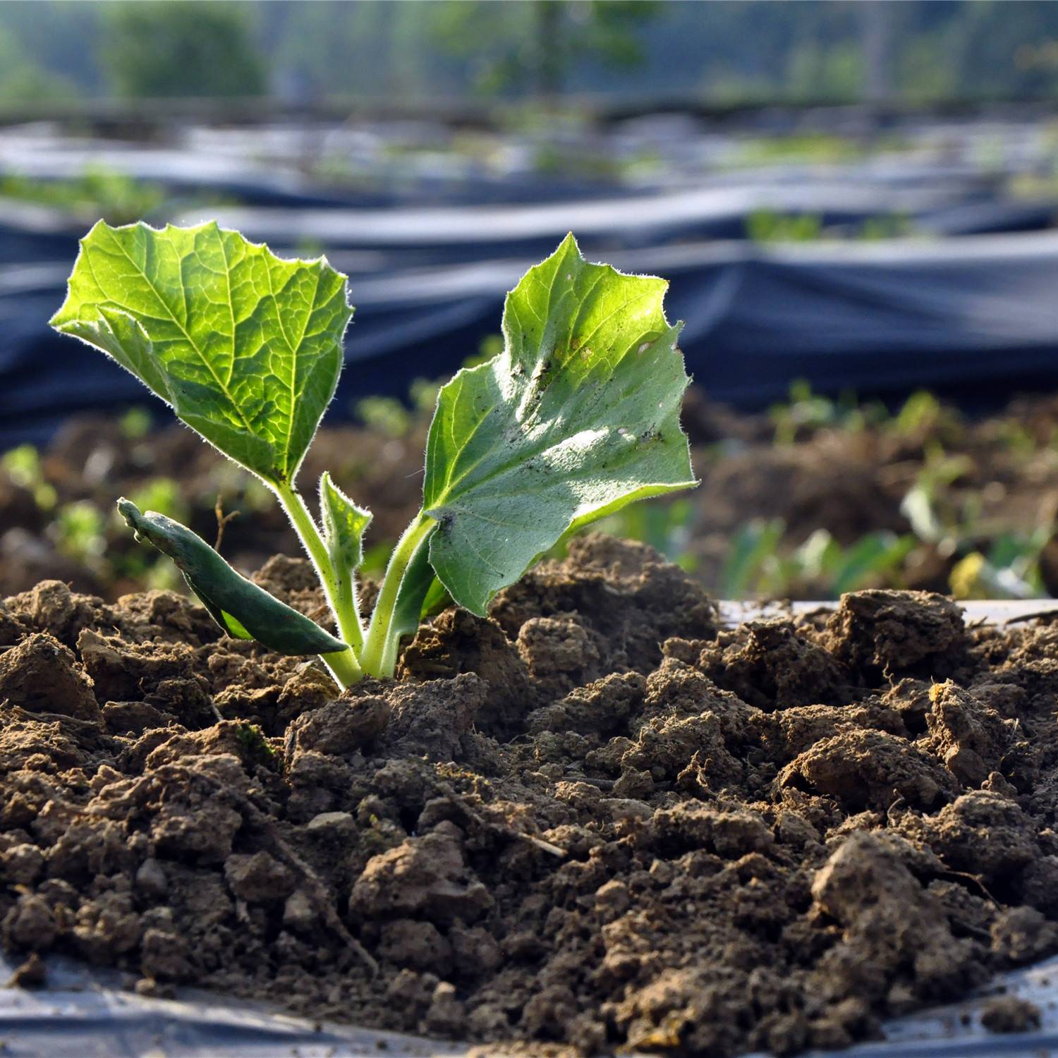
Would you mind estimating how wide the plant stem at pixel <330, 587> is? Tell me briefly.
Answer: Roughly 0.006 m.
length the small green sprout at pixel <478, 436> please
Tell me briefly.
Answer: I make the small green sprout at pixel <478, 436> about 0.133 m.
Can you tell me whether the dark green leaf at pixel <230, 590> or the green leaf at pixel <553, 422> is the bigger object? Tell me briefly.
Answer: That's the green leaf.
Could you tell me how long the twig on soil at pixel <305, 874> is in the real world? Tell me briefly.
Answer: That's around 0.042 m.
